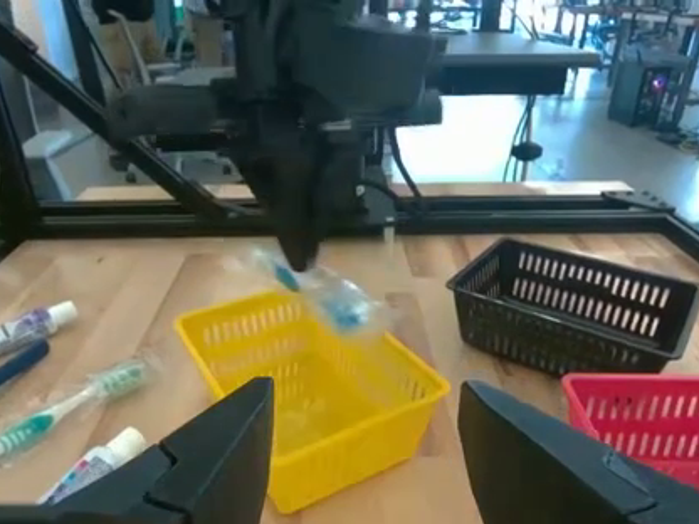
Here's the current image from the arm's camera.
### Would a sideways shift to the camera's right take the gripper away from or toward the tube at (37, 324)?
away from

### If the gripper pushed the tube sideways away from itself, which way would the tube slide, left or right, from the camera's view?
left

